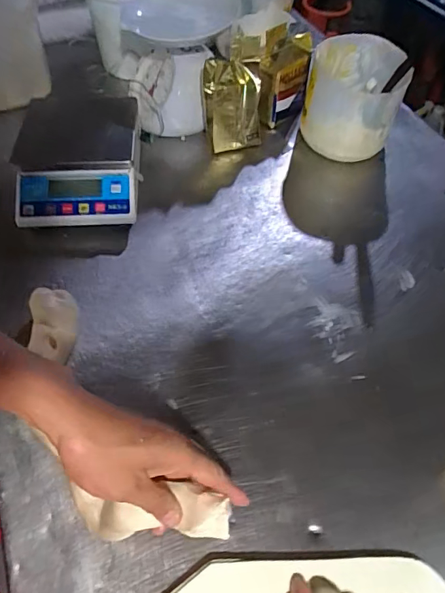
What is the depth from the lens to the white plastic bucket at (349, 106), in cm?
78.0
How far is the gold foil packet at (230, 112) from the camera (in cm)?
76.3
